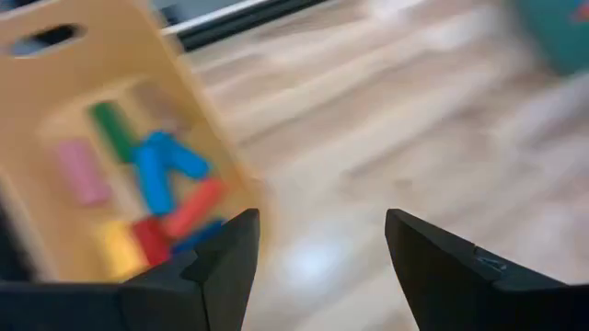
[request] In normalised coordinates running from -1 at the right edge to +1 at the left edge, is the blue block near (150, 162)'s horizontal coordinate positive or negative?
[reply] Positive
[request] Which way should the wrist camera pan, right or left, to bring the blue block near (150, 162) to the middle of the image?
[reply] Left
